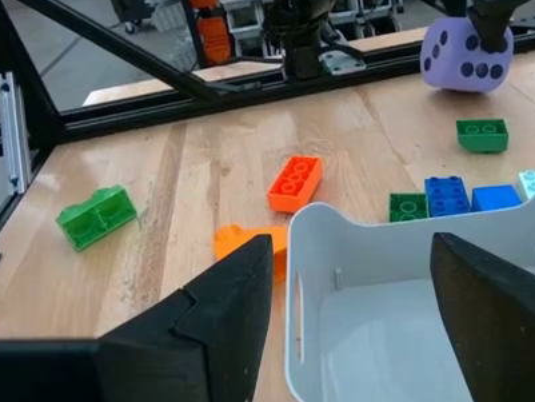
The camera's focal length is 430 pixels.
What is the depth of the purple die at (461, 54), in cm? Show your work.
True size ≈ 9.9 cm
Edges: (422, 48), (509, 62)
Size in the image = sqrt((509 - 422)^2 + (62 - 48)^2) = 88 px
Distance from the camera = focal length * true size / size in the image = 430 * 9.9 / 88 = 48.4 cm
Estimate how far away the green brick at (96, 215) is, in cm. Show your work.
True size ≈ 3.6 cm
Edges: (88, 201), (108, 234)
Size in the image = sqrt((108 - 88)^2 + (234 - 201)^2) = 39 px
Distance from the camera = focal length * true size / size in the image = 430 * 3.6 / 39 = 39.7 cm
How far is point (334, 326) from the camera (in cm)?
29.0
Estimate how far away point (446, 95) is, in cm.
54.6
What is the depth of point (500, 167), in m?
0.411
